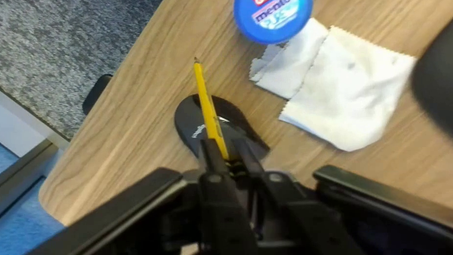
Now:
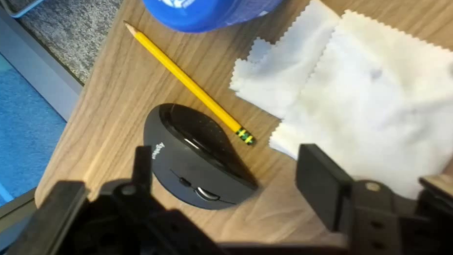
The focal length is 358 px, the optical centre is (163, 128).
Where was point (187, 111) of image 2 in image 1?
[213, 98]
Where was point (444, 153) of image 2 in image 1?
[389, 110]
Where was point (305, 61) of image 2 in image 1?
[306, 58]
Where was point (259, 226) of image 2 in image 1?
hidden
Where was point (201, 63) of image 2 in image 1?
[223, 62]
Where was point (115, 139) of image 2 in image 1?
[139, 128]
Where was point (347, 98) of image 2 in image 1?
[332, 81]
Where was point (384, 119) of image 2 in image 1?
[355, 93]
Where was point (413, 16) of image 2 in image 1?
[369, 30]
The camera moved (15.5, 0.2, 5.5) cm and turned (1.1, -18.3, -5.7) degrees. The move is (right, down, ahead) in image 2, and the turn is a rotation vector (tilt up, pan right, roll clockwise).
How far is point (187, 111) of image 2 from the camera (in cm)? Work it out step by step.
Same point in image 1: (213, 98)
Lens distortion: small
With the camera's turn undone = (213, 98) rotated by (-1.1, 18.3, 5.7) degrees = (342, 114)
Parallax in x = 342 - 187 = 155 px
Pixels from centre = 342 - 163 = 179 px
Depth = (focal length * move right - pixels from centre * move ahead) / parallax = (358 * 15.5 - 179 * 5.5) / 155 = (5549 - 984.5) / 155 = 4564.5 / 155 = 29.4 cm
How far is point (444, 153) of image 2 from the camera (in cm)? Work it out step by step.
Same point in image 1: (389, 110)
Lens distortion: small
With the camera's turn undone = (389, 110) rotated by (-1.1, 18.3, 5.7) degrees = (599, 149)
Parallax in x = 599 - 444 = 155 px
Pixels from centre = 599 - 163 = 436 px
Depth = (focal length * move right - pixels from centre * move ahead) / parallax = (358 * 15.5 - 436 * 5.5) / 155 = (5549 - 2398) / 155 = 3151 / 155 = 20.3 cm
